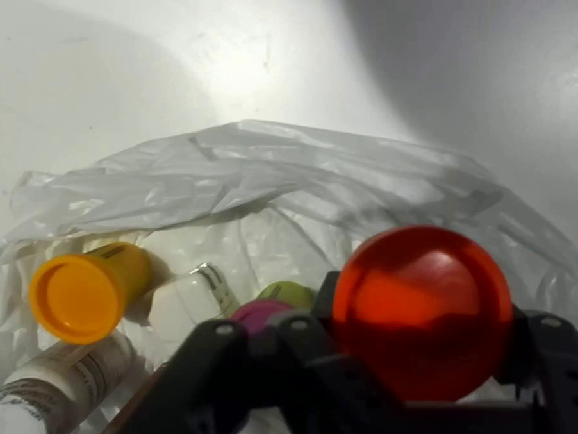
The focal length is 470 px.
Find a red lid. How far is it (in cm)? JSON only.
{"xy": [423, 283], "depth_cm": 13.7}
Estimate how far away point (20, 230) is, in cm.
25.5
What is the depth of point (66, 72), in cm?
28.1
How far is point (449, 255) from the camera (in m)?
0.138
